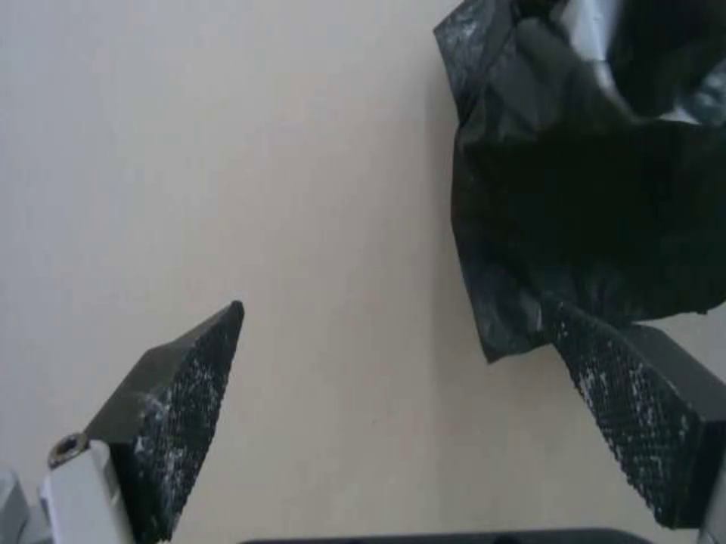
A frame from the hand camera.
Taking depth into account, the point at (x=91, y=258) and the point at (x=175, y=177) are 135mm apart.
The vector from the point at (x=97, y=167) to the point at (x=521, y=483) has a length of 625mm.
The point at (x=97, y=167) lies at roughly 442mm from the camera.
The depth at the point at (x=175, y=177) is 445mm.
The image puts the point at (x=521, y=483) at a depth of 509mm.
Measured from the camera, the point at (x=182, y=173) is 444mm away.
